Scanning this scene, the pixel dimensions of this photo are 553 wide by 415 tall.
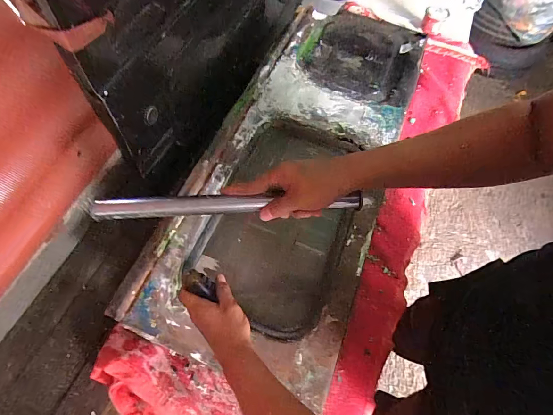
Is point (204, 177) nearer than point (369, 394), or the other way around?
point (369, 394)

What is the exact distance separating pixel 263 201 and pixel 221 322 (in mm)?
181

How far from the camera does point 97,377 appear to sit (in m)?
0.552

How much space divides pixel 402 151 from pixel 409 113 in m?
0.550

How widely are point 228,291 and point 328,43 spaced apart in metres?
0.746

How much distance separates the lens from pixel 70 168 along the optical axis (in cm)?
55.0

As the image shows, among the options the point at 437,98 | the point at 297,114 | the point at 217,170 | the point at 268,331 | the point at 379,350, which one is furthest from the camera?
the point at 437,98

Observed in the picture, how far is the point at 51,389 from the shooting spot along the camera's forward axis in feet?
1.851

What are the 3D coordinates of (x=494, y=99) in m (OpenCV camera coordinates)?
(1.227, -0.605, 1.868)

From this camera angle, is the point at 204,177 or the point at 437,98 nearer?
the point at 204,177

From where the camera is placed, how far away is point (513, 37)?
1.735 meters

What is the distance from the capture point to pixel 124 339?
1.861 feet

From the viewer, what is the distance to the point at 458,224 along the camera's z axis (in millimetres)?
1480

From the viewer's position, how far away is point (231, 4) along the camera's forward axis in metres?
0.808

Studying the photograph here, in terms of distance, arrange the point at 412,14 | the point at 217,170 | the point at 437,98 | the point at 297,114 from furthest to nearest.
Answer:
the point at 412,14, the point at 437,98, the point at 297,114, the point at 217,170

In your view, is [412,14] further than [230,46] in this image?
Yes

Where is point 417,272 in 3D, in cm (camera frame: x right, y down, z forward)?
(59.5, 27.6, 138.1)

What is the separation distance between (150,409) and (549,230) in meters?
1.663

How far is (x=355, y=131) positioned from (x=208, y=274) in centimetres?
45.8

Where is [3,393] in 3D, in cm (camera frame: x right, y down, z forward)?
(-47.3, 32.3, 55.5)

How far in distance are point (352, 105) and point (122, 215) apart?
607 mm

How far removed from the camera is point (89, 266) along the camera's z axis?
2.175ft

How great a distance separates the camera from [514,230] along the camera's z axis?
1.455 m
